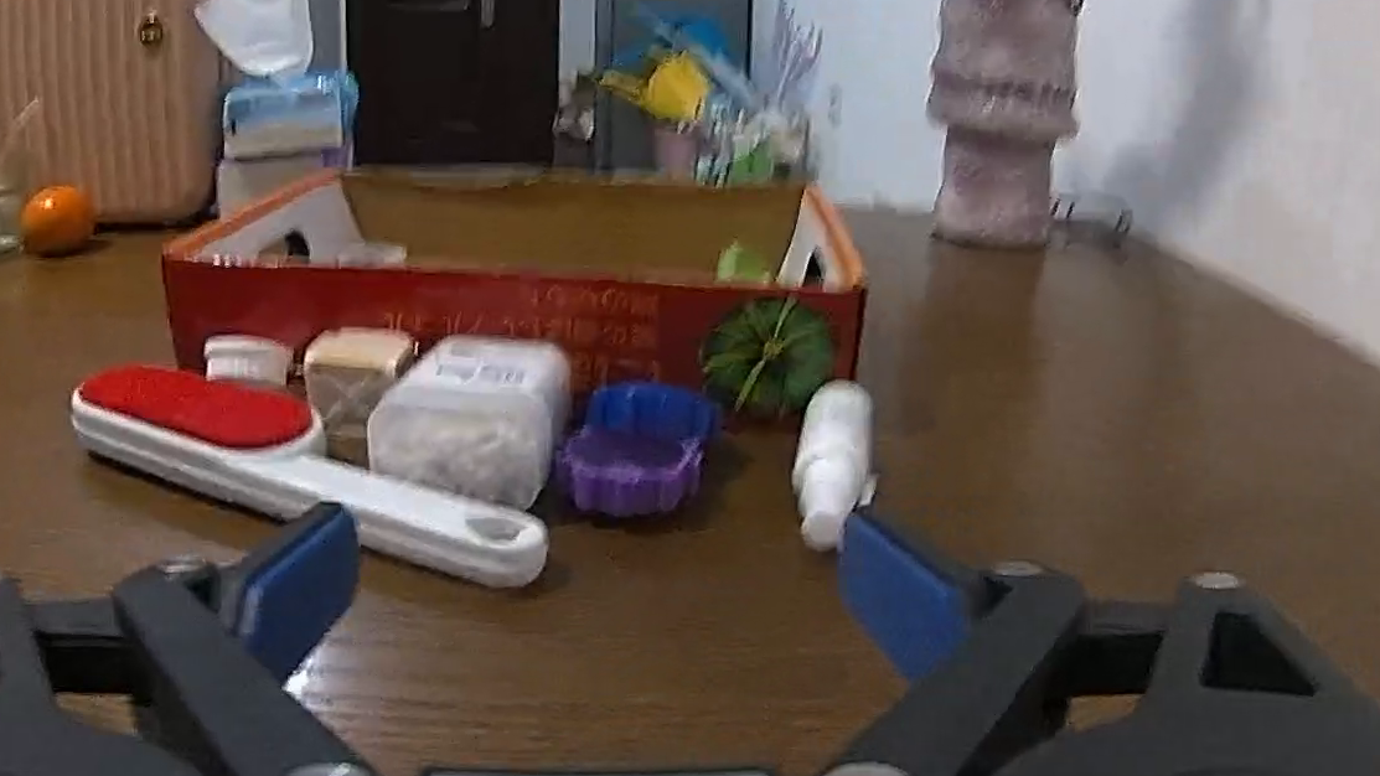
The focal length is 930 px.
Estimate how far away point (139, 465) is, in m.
0.340
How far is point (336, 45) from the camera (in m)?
4.704
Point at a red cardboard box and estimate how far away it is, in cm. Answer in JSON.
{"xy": [526, 319], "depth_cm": 39.1}
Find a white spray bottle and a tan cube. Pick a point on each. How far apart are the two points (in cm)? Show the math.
White spray bottle: at (830, 443), depth ≈ 33.6 cm
Tan cube: at (352, 368), depth ≈ 37.4 cm
Offset in the image plane ≈ 19.0 cm
Depth offset = 37.4 − 33.6 = 3.8 cm
Total distance = √(offset in the image plane² + depth offset²) = √(19.0² + 3.8²) = 19.4 cm
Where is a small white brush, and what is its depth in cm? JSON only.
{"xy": [247, 358], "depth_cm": 38.1}
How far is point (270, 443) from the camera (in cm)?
32.6
